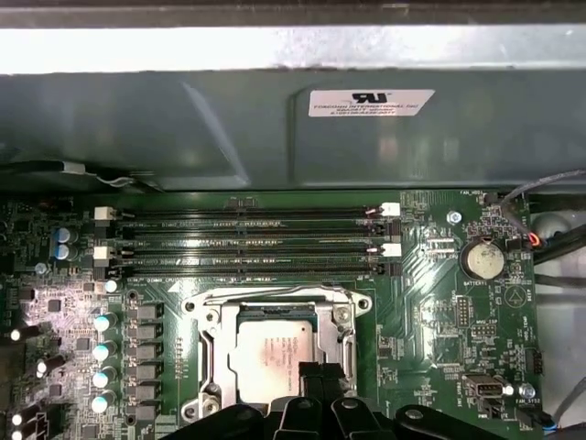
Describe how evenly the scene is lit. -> The lighting is uneven, with bright glare on the metal rim at the top and shiny reflections on parts of the board.
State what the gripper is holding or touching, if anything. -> The black gripper doesn't appear to be holding anything, though its tip is in front of the processor socket and it's unclear whether it touches it.
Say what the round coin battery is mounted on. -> the green circuit board
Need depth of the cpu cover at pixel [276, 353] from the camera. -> 18.7 centimetres
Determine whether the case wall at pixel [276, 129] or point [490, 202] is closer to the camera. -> the case wall at pixel [276, 129]
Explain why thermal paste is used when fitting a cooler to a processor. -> It fills tiny air gaps between the two surfaces so that heat passes into the cooler more easily.
